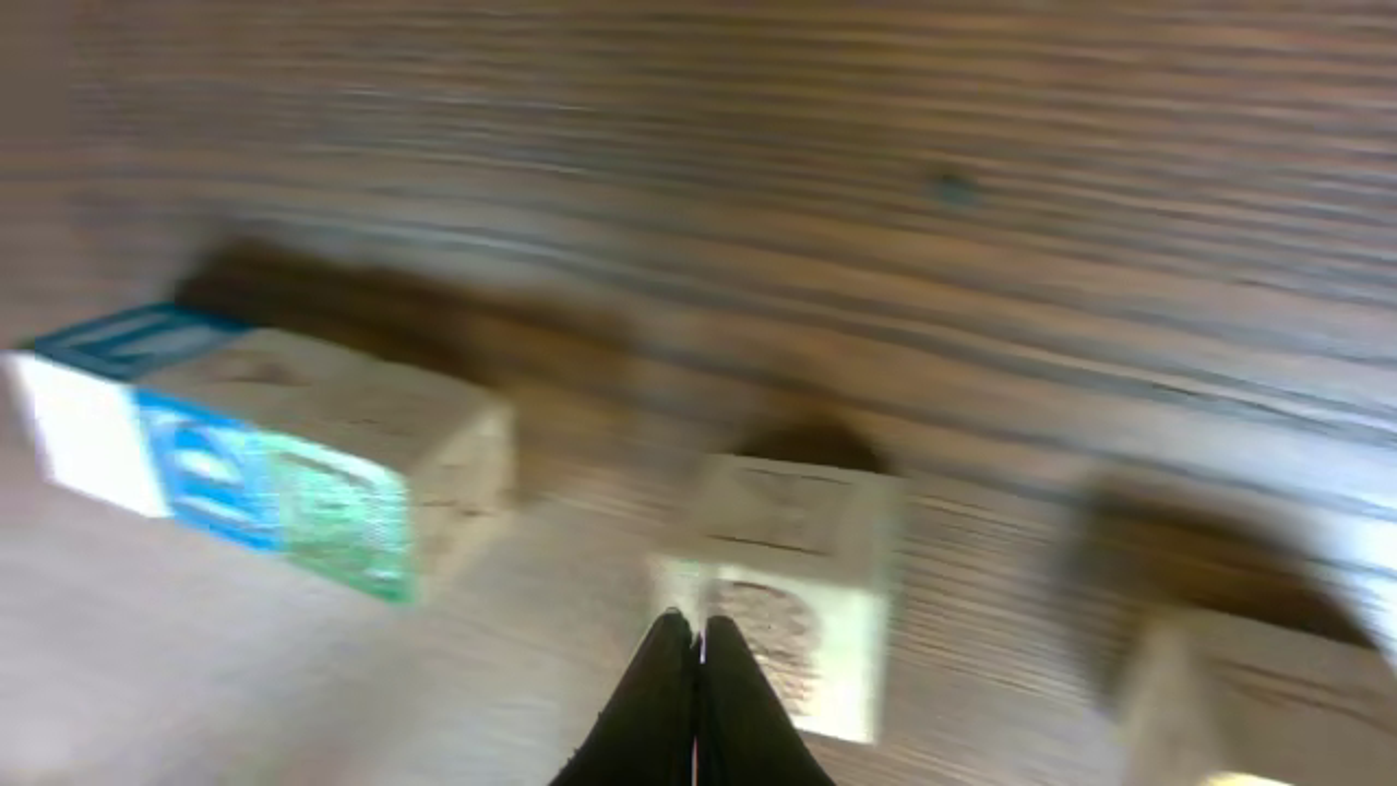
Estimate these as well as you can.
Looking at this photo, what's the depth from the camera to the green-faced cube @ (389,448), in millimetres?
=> 116
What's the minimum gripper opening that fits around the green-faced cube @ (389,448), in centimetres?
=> 4.5
